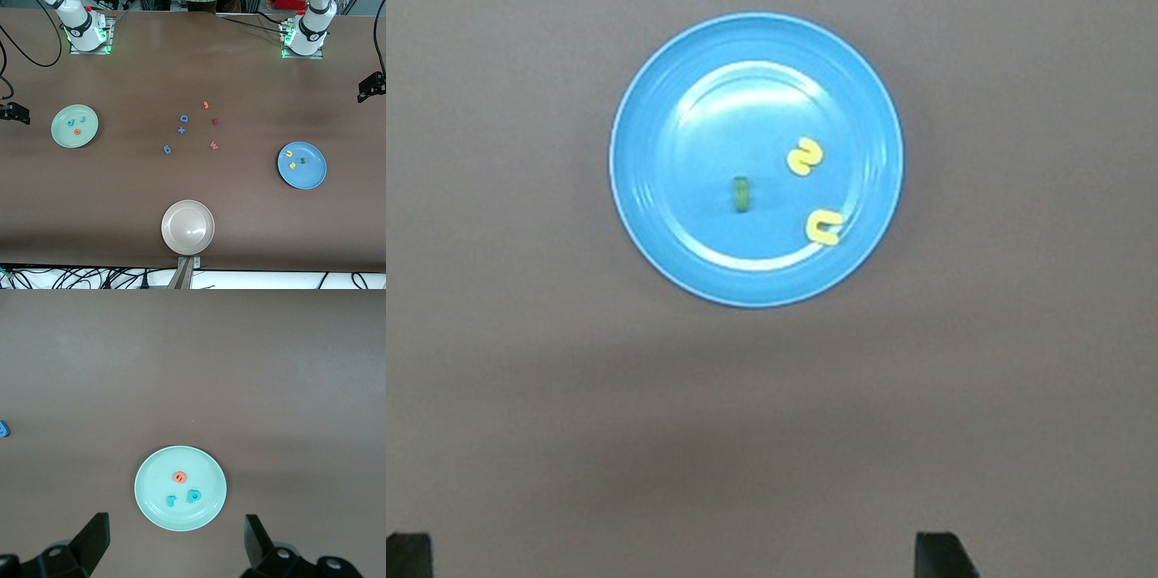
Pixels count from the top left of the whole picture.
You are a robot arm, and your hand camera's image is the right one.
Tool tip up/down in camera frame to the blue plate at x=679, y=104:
up
